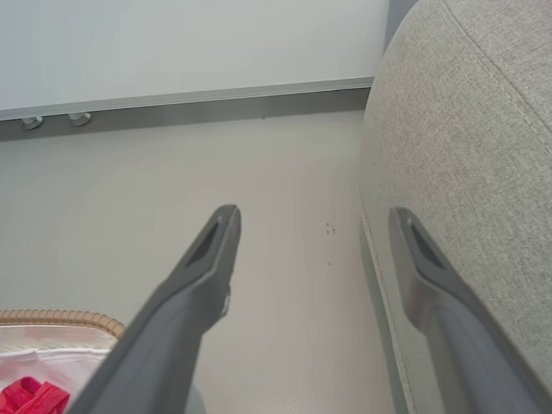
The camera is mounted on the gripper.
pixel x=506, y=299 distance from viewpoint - 149 mm
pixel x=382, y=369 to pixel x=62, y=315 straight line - 312 mm
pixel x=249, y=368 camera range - 416 mm
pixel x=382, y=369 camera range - 399 mm
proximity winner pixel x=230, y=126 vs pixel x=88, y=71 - pixel x=88, y=71
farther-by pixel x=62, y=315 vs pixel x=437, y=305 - 243 mm
